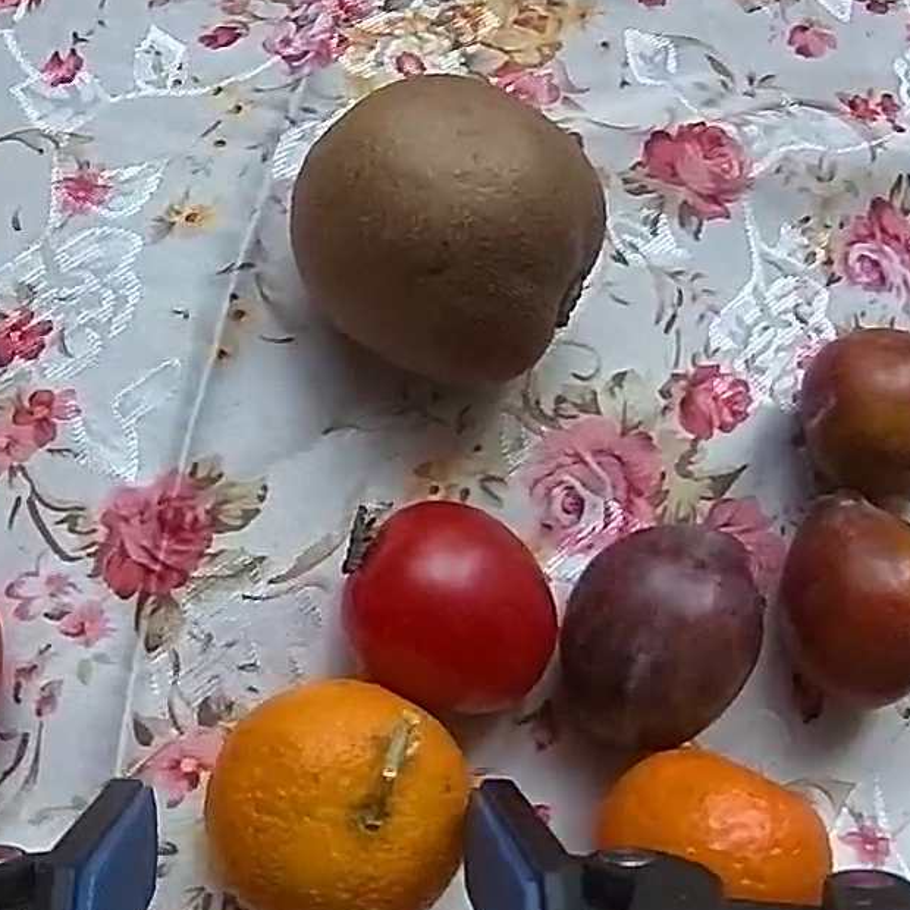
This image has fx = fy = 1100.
sensor-to-red tomato at (443, 603) distance - 0.171 meters.
the kiwi at (443, 213) width, estimated - 0.051 meters.
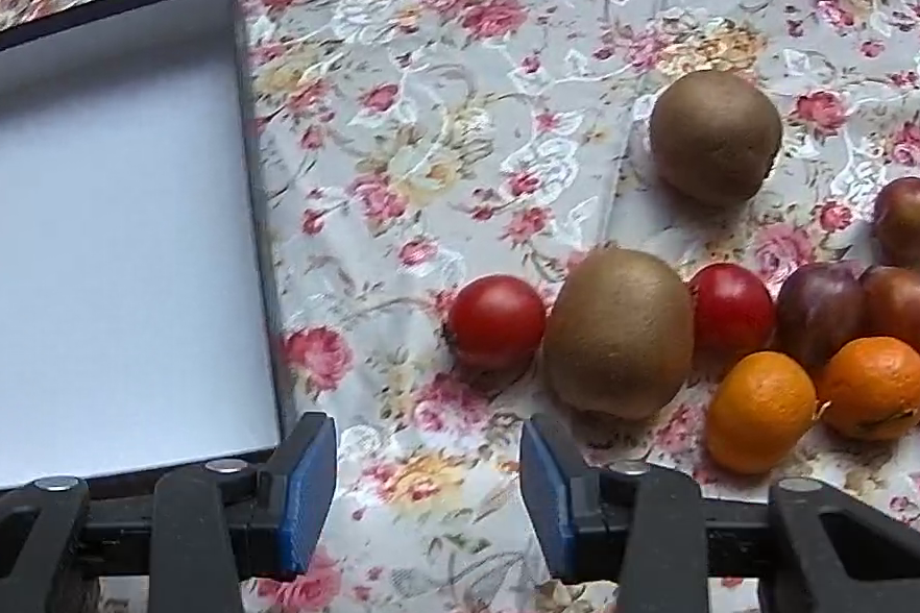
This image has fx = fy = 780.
sensor-to-kiwi at (619, 325) distance - 0.248 meters.
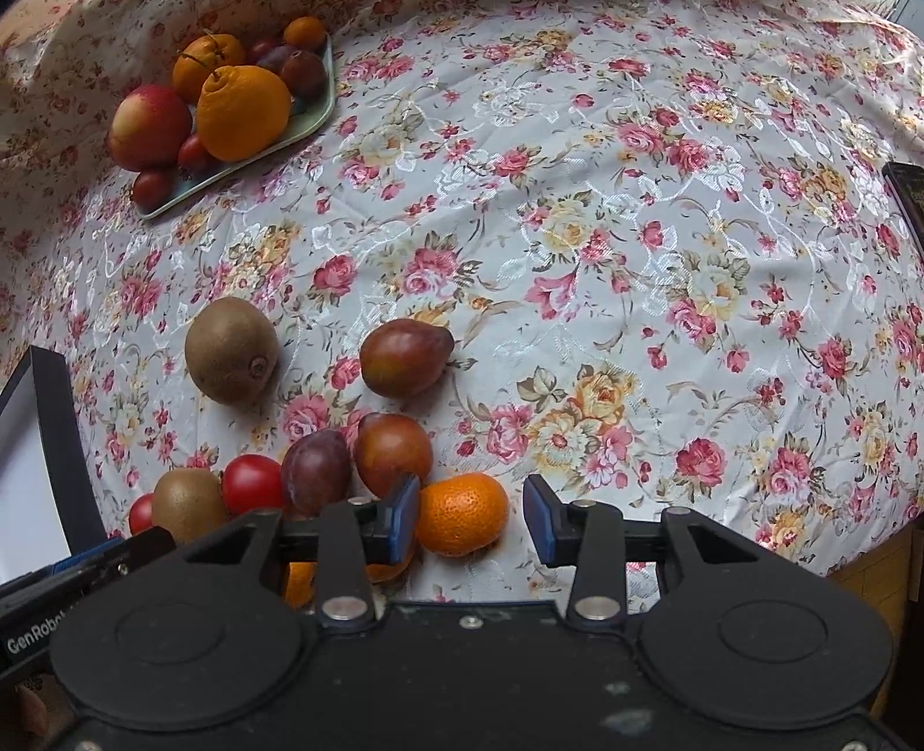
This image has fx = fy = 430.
sensor-to-pale green tray at (303, 123) distance - 0.241 meters.
